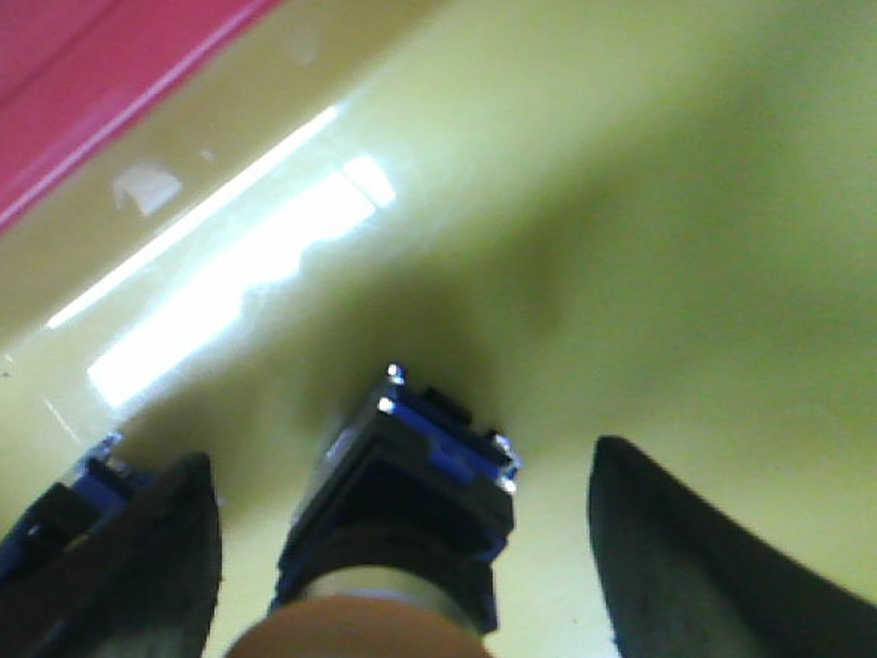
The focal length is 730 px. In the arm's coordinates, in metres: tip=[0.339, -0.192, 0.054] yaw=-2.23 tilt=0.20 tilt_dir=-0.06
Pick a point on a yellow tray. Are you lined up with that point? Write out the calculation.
Yellow tray: pixel (639, 231)
Spot straight below the gripper: (414, 504)
Error right in the picture ≈ 0.041 m
Error up in the picture ≈ 0.039 m
Picture right, in the arm's axes = (cos(yaw), sin(yaw)) = (cos(-2.23), sin(-2.23)) = (-0.612, -0.790)
Picture up, in the arm's axes = (-sin(yaw), cos(yaw)) = (0.790, -0.612)
Move = error right × picture right + error up × picture up = 0.041 × (-0.612, -0.790) + 0.039 × (0.790, -0.612) = (0.006, -0.056) m
Target = tip + move = (0.339, -0.192) + (0.006, -0.056) = (0.345, -0.248) m
Length of the move = √(0.006² + (-0.056)²) = 0.056 m
Lined up (within 0.02 m)? 0.056 ≥ 0.02, so no
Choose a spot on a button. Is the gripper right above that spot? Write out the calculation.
Button: pixel (422, 477)
Spot straight below the gripper: (414, 504)
Error right in the picture ≈ 0.000 m
Error up in the picture ≈ 0.003 m
Picture right, in the arm's axes = (cos(yaw), sin(yaw)) = (cos(-2.23), sin(-2.23)) = (-0.612, -0.790)
Picture up, in the arm's axes = (-sin(yaw), cos(yaw)) = (0.790, -0.612)
Move = error right × picture right + error up × picture up = 0.000 × (-0.612, -0.790) + 0.003 × (0.790, -0.612) = (0.002, -0.002) m
Target = tip + move = (0.339, -0.192) + (0.002, -0.002) = (0.341, -0.194) m
Length of the move = √(0.002² + (-0.002)²) = 0.003 m
Lined up (within 0.02 m)? 0.003 < 0.02, so yes
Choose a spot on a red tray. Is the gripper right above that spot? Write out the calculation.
Red tray: pixel (29, 84)
Spot straight below the gripper: (414, 504)
Error right in the picture ≈ -0.076 m
Error up in the picture ≈ 0.070 m
Picture right, in the arm's axes = (cos(yaw), sin(yaw)) = (cos(-2.23), sin(-2.23)) = (-0.612, -0.790)
Picture up, in the arm's axes = (-sin(yaw), cos(yaw)) = (0.790, -0.612)
Move = error right × picture right + error up × picture up = -0.076 × (-0.612, -0.790) + 0.070 × (0.790, -0.612) = (0.102, 0.017) m
Target = tip + move = (0.339, -0.192) + (0.102, 0.017) = (0.441, -0.175) m
Length of the move = √(0.102² + 0.017²) = 0.103 m
Lined up (within 0.02 m)? 0.103 ≥ 0.02, so no
